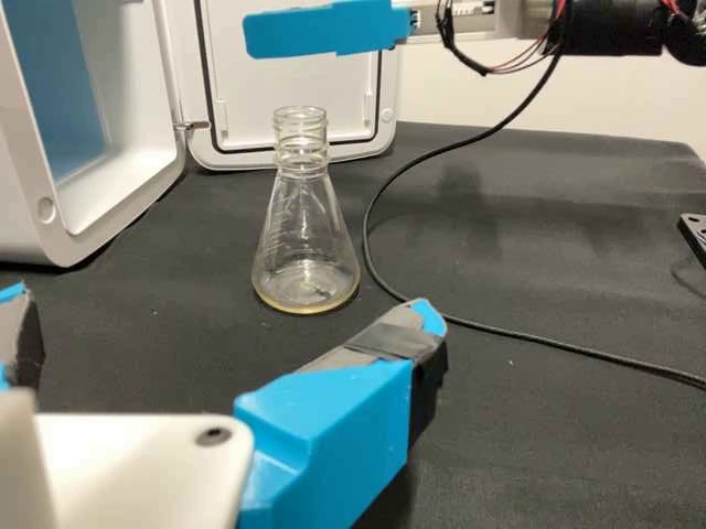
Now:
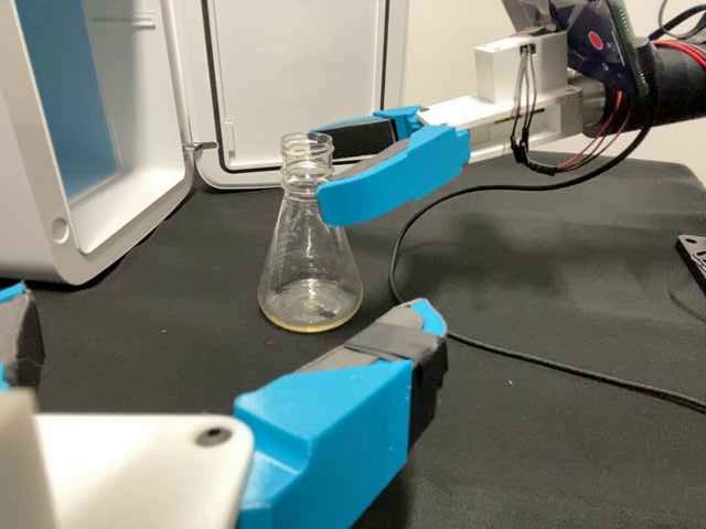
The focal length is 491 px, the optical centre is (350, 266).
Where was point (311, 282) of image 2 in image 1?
[307, 263]
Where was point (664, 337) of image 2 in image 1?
[665, 316]
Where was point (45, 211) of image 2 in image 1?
[30, 191]
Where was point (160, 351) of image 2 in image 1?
[153, 334]
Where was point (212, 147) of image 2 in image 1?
[204, 126]
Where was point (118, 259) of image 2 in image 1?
[108, 241]
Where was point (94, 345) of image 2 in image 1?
[85, 329]
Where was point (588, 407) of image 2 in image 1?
[589, 386]
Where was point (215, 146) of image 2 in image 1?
[207, 125]
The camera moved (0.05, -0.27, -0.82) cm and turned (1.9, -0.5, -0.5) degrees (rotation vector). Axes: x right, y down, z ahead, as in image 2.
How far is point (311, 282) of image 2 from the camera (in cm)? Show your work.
Same point in image 1: (307, 263)
Lens distortion: small
With the camera's turn undone = (307, 263) rotated by (-1.9, 0.5, 0.5) degrees = (311, 279)
Disparity in y = 279 - 282 = -3 px, too small to triangulate
Estimated depth: about 33.5 cm
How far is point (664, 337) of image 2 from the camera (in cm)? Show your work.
Same point in image 1: (665, 316)
Lens distortion: small
With the camera's turn undone = (665, 316) rotated by (-1.9, 0.5, 0.5) degrees = (672, 336)
Disparity in x = 672 - 664 = 8 px, too small to triangulate
Estimated depth: about 36.2 cm
